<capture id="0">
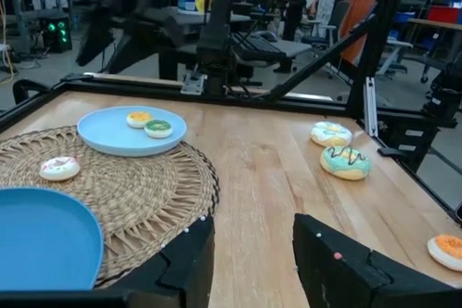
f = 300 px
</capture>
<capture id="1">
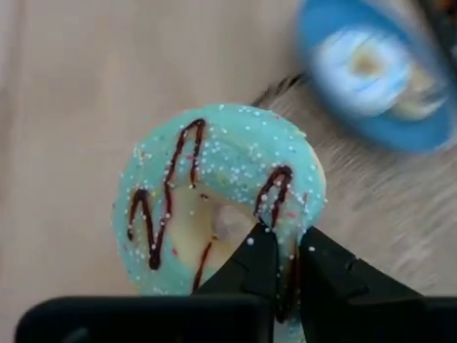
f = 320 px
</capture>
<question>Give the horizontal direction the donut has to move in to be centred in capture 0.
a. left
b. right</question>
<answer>a</answer>
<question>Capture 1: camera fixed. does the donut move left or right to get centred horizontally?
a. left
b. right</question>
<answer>a</answer>
